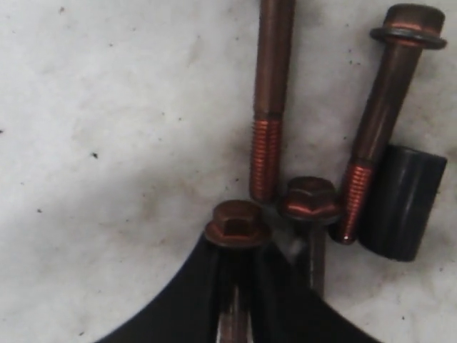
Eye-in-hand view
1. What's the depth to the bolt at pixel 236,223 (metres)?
Approximately 0.103 m.
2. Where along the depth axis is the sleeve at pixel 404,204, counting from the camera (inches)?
Approximately 4.1 in.
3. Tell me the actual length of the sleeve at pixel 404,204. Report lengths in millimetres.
Approximately 33 mm.
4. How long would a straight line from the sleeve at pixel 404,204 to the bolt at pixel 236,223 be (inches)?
Approximately 2.0 in.
